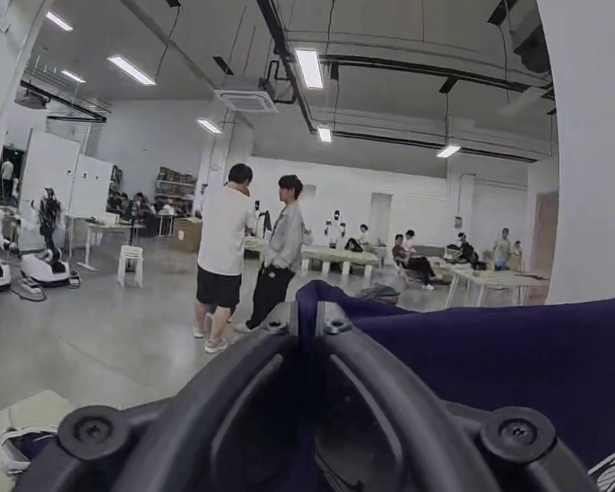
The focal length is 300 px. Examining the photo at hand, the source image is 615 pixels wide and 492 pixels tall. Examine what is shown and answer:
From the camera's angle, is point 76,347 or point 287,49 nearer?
point 76,347

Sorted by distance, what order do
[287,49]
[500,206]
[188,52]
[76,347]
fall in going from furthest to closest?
[500,206], [188,52], [287,49], [76,347]

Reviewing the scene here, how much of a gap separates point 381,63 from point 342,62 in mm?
581

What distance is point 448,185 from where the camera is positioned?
824.2 centimetres

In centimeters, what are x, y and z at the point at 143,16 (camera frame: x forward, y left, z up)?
(351.3, 285.2, 369.0)

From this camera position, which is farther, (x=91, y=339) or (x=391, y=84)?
(x=391, y=84)

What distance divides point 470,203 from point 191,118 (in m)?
9.36

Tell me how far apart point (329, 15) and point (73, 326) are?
649.3 cm

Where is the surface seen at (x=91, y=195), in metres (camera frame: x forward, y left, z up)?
(4.572, 3.974, 0.734)

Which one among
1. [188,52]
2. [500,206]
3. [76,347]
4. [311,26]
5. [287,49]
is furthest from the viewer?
[500,206]

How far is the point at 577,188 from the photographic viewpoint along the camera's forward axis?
35.94 inches

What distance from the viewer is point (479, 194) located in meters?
8.12

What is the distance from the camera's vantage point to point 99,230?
13.061 ft

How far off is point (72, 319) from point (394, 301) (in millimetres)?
3196

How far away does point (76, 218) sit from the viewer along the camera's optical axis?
3.96 m

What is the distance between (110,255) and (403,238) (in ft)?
21.67

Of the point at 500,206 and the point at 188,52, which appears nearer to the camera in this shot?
the point at 188,52

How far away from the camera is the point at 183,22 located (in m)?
5.17

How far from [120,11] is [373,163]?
791.9 centimetres

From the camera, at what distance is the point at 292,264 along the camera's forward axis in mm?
2738

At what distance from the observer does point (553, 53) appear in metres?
0.93

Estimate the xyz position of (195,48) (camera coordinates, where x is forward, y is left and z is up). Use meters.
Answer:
(6.381, 3.039, 5.053)

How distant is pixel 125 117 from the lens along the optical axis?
9.09 m
